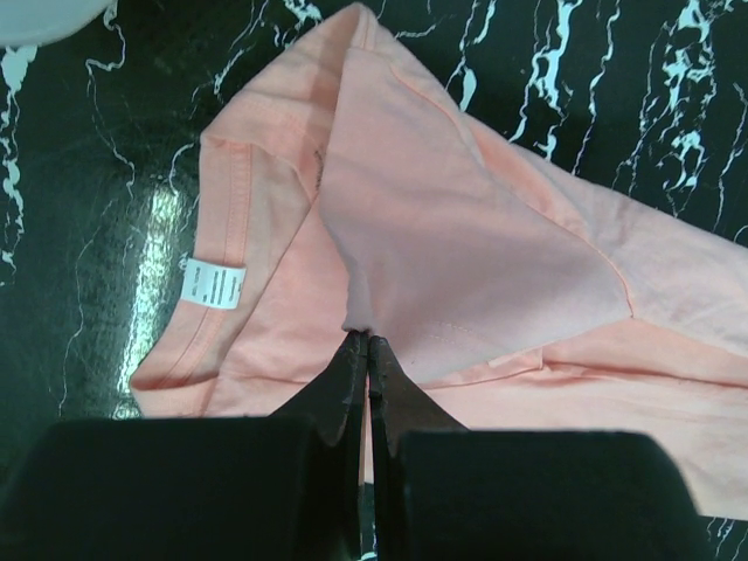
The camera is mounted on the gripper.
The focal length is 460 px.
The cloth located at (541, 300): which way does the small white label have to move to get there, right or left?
Right.
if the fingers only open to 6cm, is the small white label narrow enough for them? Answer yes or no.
Yes.
